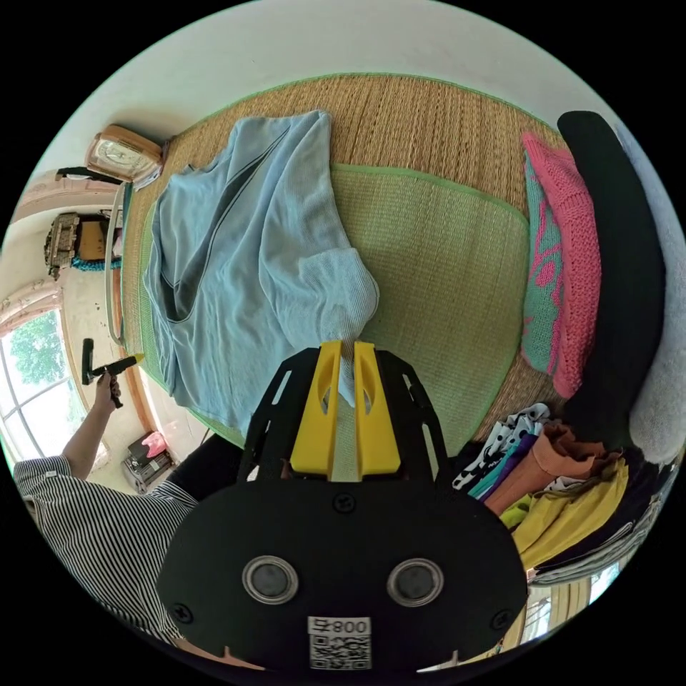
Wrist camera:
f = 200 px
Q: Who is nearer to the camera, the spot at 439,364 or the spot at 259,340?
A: the spot at 439,364
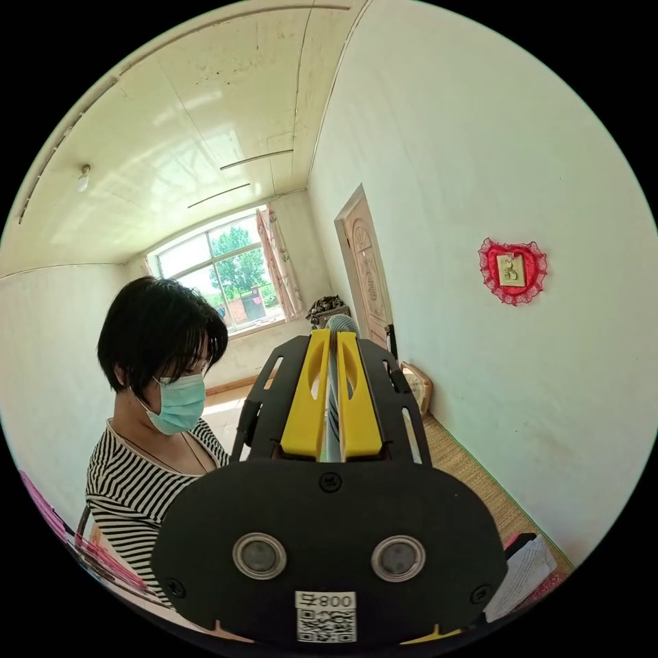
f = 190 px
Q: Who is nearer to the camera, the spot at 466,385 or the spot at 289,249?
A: the spot at 466,385
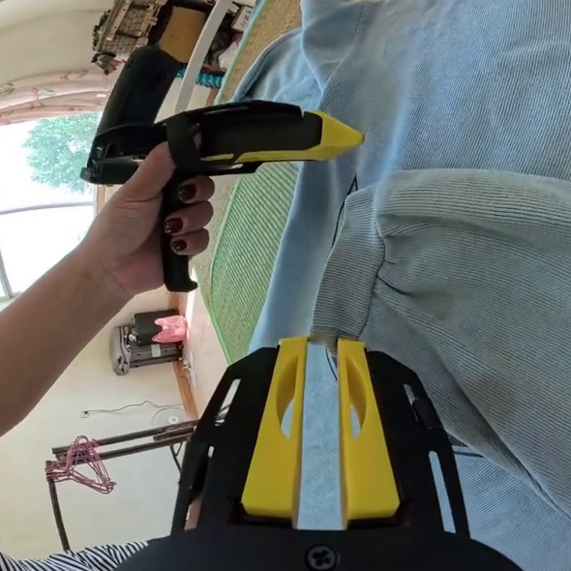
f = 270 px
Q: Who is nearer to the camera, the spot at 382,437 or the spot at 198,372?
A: the spot at 382,437
